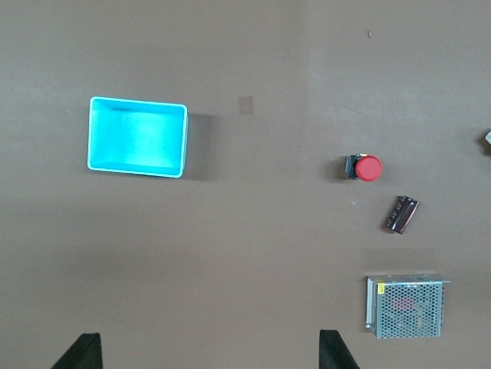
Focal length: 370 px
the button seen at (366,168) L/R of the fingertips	right
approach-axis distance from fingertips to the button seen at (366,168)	386mm
